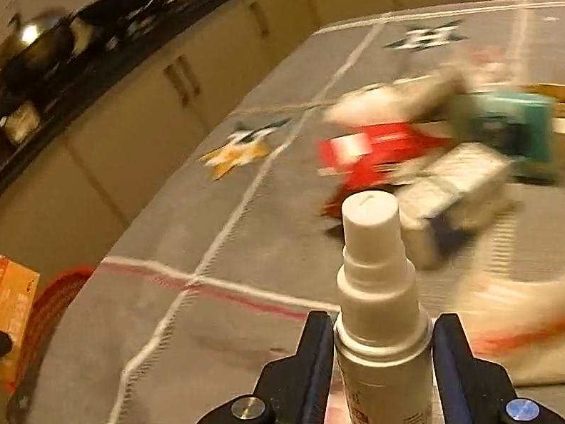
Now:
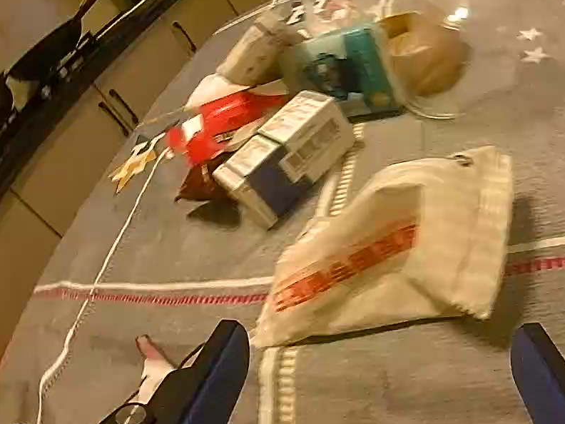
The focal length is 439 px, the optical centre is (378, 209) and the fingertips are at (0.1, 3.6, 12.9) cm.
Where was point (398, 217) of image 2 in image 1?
out of view
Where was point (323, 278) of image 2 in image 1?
[524, 338]
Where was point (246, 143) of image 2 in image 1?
[418, 181]
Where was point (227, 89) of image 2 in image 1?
[384, 116]
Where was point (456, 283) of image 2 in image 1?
out of view
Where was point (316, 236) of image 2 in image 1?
[513, 299]
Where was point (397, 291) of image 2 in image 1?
out of view
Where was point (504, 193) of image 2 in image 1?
out of view
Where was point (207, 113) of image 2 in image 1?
[369, 137]
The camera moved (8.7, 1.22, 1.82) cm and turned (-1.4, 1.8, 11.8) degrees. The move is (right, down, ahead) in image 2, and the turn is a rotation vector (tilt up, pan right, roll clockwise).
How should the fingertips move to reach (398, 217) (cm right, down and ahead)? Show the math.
Same point in image 1: out of view, so can't triangulate
Estimated depth ~ 15.9 cm
Right of the camera = (x - centre x) * depth / focal length = (398 - 378) * 15.9 / 439 = 0.7 cm
Down from the camera = (y - centre y) * depth / focal length = (217 - 209) * 15.9 / 439 = 0.3 cm
Offset = (right, down, depth) - fingertips = (0.7, 0.3, 15.9) - (0.1, 3.6, 12.9) = (0.6, -3.3, 3.0) cm
If I closed now, would that point be between the fingertips? no
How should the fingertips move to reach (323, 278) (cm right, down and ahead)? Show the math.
Same point in image 1: (524, 338)
Lens distortion: large, but it has little effect on this depth
With the camera's turn undone = (524, 338) rotated by (1.4, -1.8, -11.8) degrees = (530, 295)
Parallax in x = 530 - 323 = 207 px
Pixels from centre = 530 - 378 = 152 px
Depth = (focal length * move right - pixels from centre * move ahead) / parallax = (439 * 8.7 - 152 * 1.82) / 207 = (3819.3 - 276.64) / 207 = 3542.66 / 207 = 17.1 cm
Right of the camera = (x - centre x) * depth / focal length = (323 - 378) * 17.1 / 439 = -2.1 cm
Down from the camera = (y - centre y) * depth / focal length = (278 - 209) * 17.1 / 439 = 2.7 cm
Offset = (right, down, depth) - fingertips = (-2.1, 2.7, 17.1) - (0.1, 3.6, 12.9) = (-2.2, -0.9, 4.2) cm
If I closed now, would that point be between the fingertips? no
